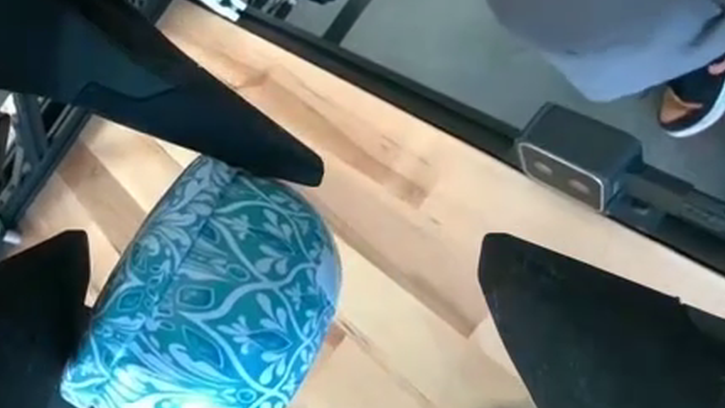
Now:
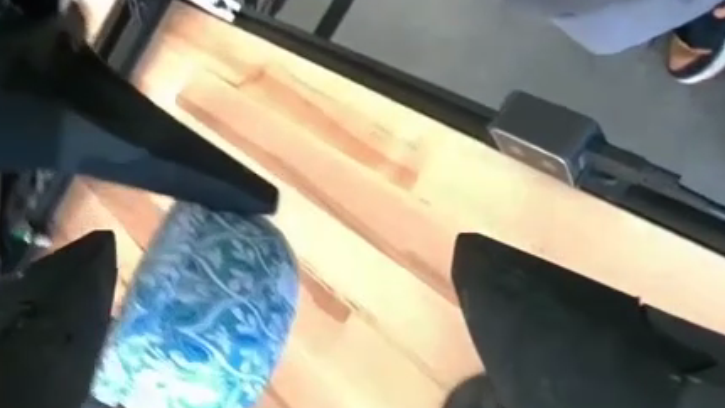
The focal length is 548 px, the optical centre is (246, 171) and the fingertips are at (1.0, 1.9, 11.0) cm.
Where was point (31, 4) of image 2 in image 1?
out of view
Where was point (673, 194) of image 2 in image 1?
[718, 227]
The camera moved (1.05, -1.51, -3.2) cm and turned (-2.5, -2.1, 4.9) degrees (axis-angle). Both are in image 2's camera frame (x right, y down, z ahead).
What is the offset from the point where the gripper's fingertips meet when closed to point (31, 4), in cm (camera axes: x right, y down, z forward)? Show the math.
Match in image 1: out of view, so can't triangulate
Depth by eye ≈ 14.2 cm
Right of the camera = (x - centre x) · depth / focal length = (31 - 246) · 14.2 / 548 = -5.6 cm
Down from the camera = (y - centre y) · depth / focal length = (4 - 171) · 14.2 / 548 = -4.3 cm
From the fingertips = (right, down, depth) - fingertips = (-5.6, -4.3, 14.2) - (1.0, 1.9, 11.0) = (-6.6, -6.2, 3.2) cm
Would closing now pinch that exact spot? no
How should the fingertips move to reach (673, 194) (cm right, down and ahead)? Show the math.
Match in image 1: (718, 227)
Lens distortion: small
Without the rotation = (718, 227) rotated by (2.5, 2.1, -4.9) degrees = (755, 162)
Shift in x = 755 - 673 = 82 px
Pixels from centre = 755 - 246 = 509 px
Depth = (focal length · move right - pixels from centre · move ahead) / shift = (548 · 1.05 - 509 · (-3.2)) / 82 = (575.4 - (-1628.8)) / 82 = 2204.2 / 82 = 26.9 cm
Right of the camera ≈ 21.3 cm
Down from the camera ≈ 1.1 cm
From the fingertips = (right, down, depth) - fingertips = (21.3, 1.1, 26.9) - (1.0, 1.9, 11.0) = (20.3, -0.8, 15.9) cm
Would closing now pinch that exact spot? no
